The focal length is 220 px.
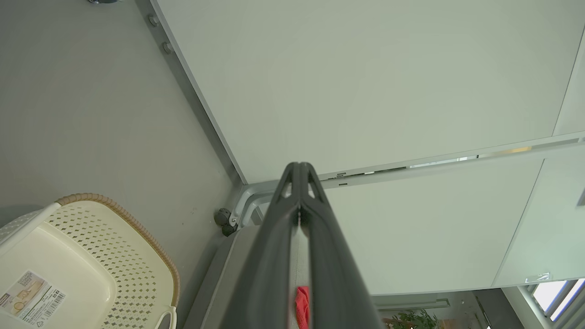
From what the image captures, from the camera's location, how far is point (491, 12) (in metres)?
0.542

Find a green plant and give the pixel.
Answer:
(411,320)

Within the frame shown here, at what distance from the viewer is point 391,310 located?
469.7 cm

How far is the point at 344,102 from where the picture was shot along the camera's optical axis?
2.398 feet

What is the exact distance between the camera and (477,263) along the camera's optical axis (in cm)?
114.3

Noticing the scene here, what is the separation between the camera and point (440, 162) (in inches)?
32.84

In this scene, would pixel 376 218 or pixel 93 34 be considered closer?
pixel 93 34

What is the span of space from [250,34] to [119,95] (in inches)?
15.13

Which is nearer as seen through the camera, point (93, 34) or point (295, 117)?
point (93, 34)

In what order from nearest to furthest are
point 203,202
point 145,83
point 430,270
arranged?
point 145,83 < point 203,202 < point 430,270

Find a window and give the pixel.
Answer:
[552,293]

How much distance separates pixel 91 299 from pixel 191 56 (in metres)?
0.663

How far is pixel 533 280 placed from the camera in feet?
3.828

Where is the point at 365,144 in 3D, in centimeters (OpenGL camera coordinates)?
(26.6, 4.8, -81.3)

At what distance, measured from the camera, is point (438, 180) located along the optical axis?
868 mm

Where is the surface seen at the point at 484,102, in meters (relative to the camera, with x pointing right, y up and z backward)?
(0.604, 0.172, -0.679)

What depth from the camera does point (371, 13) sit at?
582 mm

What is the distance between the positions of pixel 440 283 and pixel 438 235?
47.9cm

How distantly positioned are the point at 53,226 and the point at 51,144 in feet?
0.527
